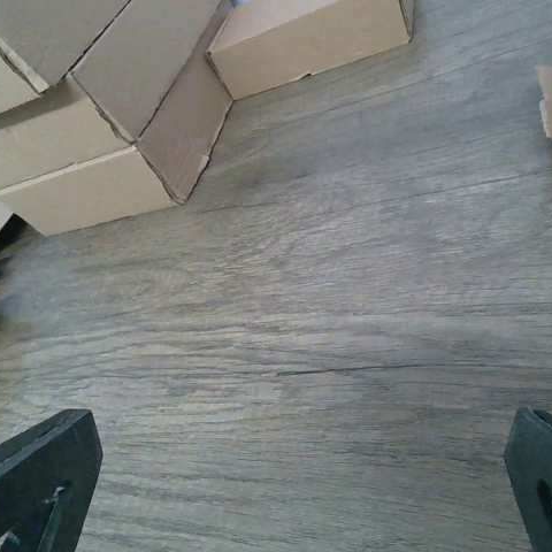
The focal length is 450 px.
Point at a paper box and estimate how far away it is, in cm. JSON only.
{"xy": [151, 175], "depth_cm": 35.5}
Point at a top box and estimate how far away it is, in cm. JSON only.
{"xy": [0, 51], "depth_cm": 26.7}
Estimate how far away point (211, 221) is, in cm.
34.6
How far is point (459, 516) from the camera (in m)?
0.164
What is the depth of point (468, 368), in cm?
19.5
